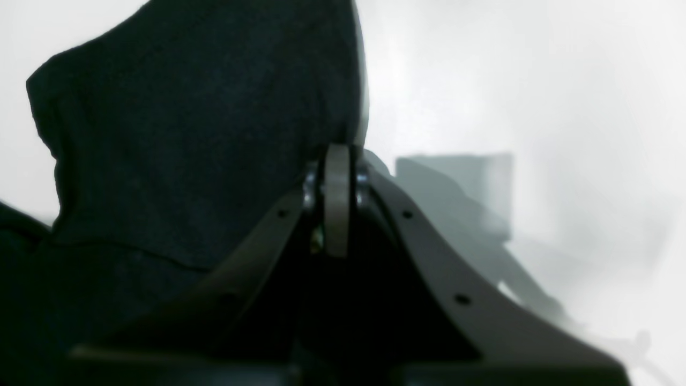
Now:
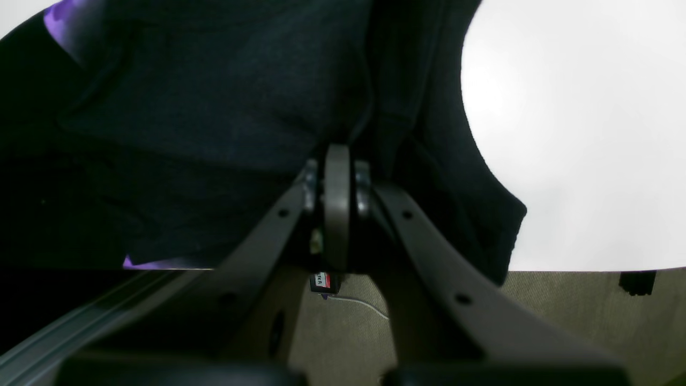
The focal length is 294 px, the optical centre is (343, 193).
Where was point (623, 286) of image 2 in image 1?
out of view
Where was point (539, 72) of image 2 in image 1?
out of view
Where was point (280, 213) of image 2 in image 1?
on the gripper
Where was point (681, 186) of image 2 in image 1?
out of view
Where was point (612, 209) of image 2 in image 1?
out of view
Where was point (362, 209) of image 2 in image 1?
moved
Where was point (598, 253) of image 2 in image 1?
out of view
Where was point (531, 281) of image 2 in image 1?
out of view
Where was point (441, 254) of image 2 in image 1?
on the gripper
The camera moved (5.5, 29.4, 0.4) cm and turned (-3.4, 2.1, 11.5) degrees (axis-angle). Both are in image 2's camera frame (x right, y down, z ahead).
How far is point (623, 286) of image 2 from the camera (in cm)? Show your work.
Match in image 1: out of view, so can't triangulate
Depth ≈ 83.6 cm
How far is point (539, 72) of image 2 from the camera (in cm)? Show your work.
Match in image 1: out of view, so can't triangulate
Depth ≈ 16.0 cm
